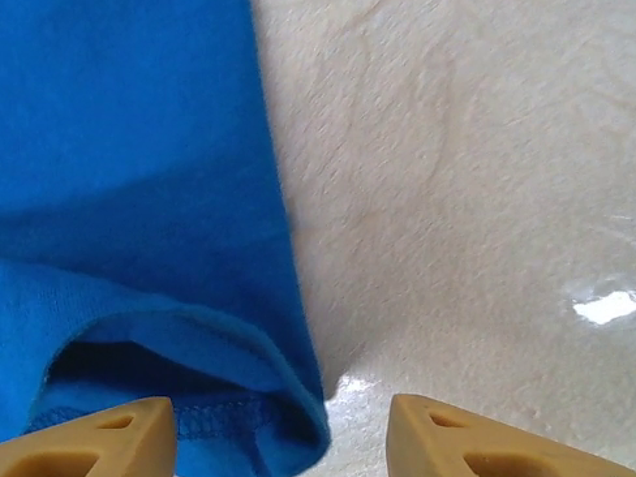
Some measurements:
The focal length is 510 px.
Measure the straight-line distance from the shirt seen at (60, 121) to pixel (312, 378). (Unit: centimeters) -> 8.6
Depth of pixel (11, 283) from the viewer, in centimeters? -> 11.5
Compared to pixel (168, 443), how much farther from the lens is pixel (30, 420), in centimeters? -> 2.5
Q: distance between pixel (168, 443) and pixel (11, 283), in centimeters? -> 5.9
